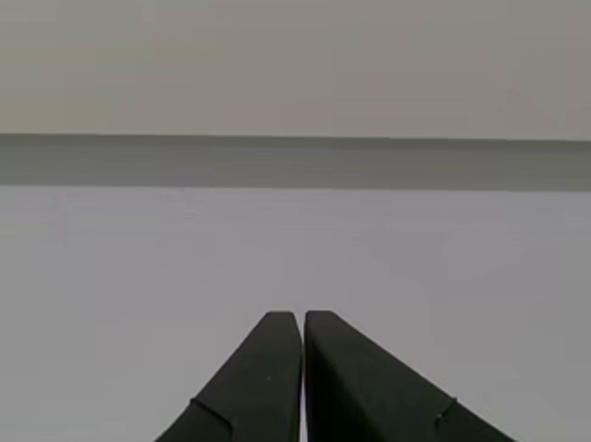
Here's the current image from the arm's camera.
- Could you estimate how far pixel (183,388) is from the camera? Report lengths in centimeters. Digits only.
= 57.4
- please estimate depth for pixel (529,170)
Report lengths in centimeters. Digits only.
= 53.5
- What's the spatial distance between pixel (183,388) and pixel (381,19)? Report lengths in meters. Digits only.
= 0.321
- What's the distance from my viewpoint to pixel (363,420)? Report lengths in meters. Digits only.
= 0.072
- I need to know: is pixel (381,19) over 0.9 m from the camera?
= nope
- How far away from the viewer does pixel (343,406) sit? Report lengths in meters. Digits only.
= 0.079
